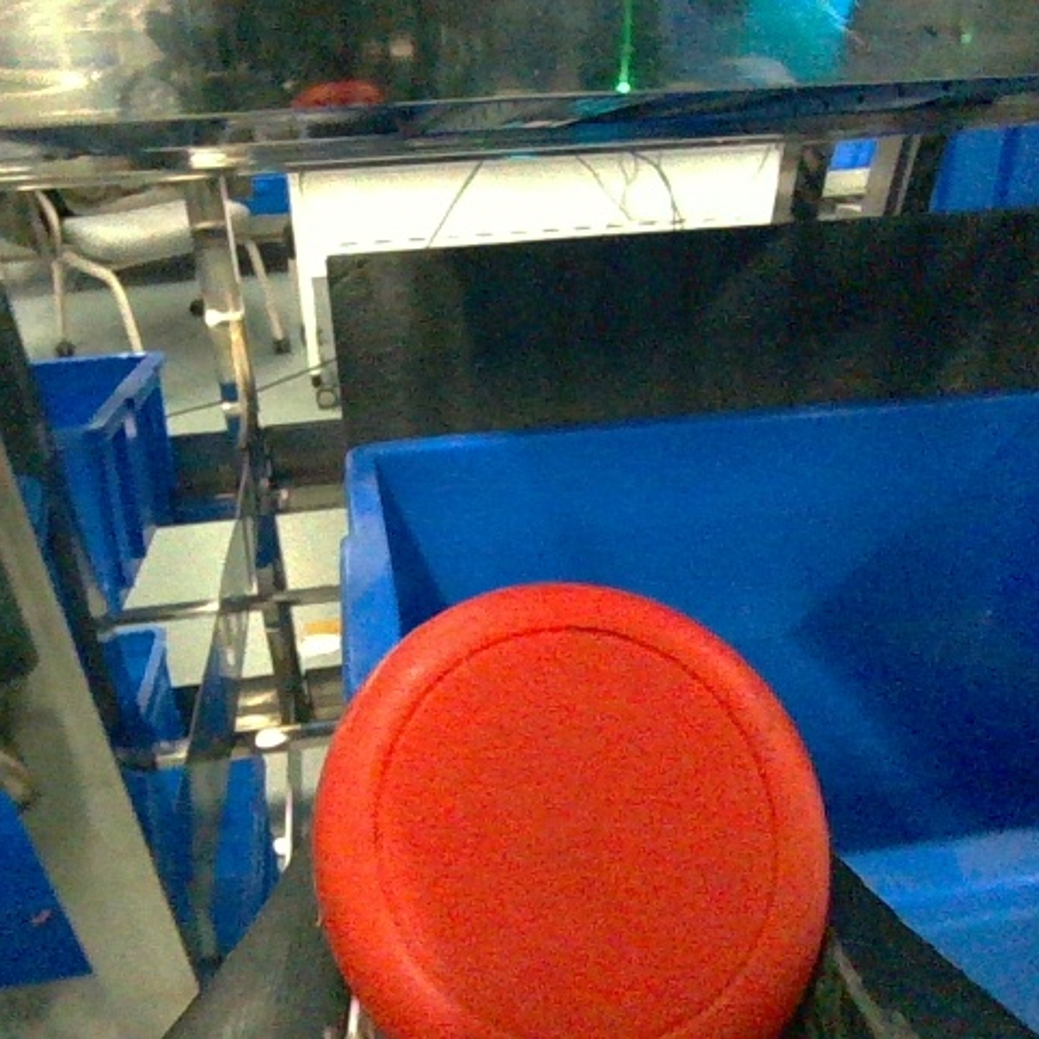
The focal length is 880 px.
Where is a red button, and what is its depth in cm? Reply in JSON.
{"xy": [572, 832], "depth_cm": 6.5}
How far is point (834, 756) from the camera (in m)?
0.510
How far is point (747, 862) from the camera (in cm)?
6.6
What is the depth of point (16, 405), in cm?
21.7
